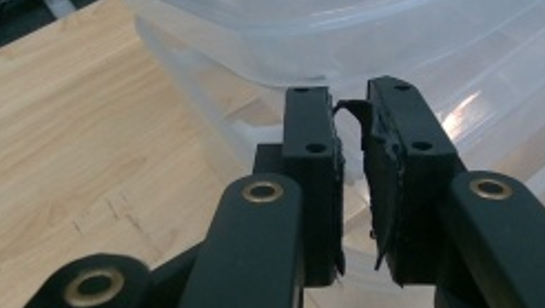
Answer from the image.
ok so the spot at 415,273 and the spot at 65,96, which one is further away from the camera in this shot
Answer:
The spot at 65,96
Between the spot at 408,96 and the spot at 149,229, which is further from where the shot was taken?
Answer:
The spot at 149,229
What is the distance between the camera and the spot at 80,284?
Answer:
Approx. 6.5 centimeters
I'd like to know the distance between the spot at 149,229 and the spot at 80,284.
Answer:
Approx. 21.7 centimeters
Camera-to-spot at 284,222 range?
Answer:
Approx. 7.2 centimeters
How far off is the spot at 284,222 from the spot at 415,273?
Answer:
Approx. 3.5 centimeters
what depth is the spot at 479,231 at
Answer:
Approx. 6.7 centimeters
